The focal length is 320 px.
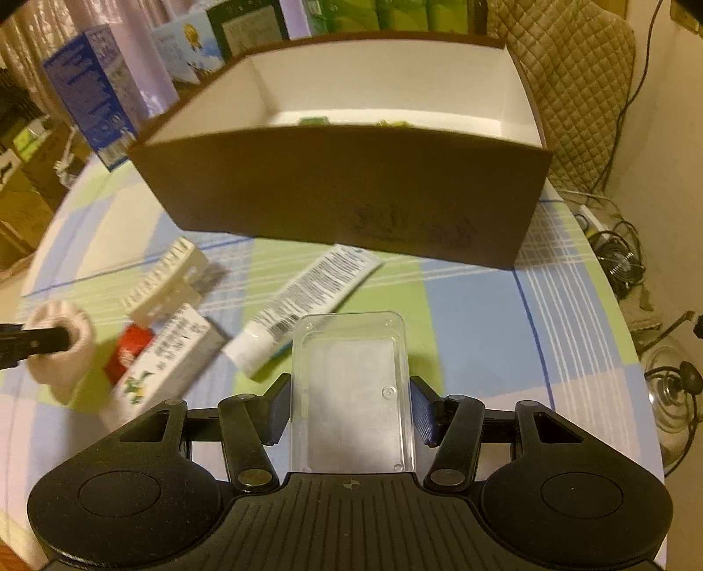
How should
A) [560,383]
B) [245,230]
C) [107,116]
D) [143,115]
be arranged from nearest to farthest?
1. [560,383]
2. [245,230]
3. [107,116]
4. [143,115]

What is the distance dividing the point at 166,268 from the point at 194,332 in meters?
0.069

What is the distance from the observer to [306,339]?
0.133m

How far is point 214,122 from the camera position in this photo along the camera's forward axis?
33.4cm

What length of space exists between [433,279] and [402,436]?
0.545 ft

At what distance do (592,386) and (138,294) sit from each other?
1.213ft

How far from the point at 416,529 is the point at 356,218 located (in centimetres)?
22.9

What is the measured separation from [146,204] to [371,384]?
427 millimetres

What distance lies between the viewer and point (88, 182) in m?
0.467

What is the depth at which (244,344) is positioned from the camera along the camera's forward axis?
21.9 cm

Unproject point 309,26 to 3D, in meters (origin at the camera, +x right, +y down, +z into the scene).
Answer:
(-0.065, -0.426, 0.367)

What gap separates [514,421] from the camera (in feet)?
0.258

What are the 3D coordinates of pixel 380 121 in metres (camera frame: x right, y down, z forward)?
(0.038, -0.237, 0.380)

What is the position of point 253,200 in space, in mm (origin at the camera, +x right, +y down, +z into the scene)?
(-83, -87, 261)

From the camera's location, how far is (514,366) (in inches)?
8.24

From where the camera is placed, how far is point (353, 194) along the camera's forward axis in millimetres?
226

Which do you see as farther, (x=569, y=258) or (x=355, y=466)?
(x=569, y=258)

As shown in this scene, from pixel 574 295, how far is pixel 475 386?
0.120m

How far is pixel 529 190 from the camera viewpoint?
17.3cm

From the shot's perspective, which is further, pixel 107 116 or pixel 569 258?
pixel 107 116

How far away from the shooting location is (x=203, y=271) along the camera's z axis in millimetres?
300

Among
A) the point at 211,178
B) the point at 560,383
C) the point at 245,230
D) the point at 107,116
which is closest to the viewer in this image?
the point at 560,383
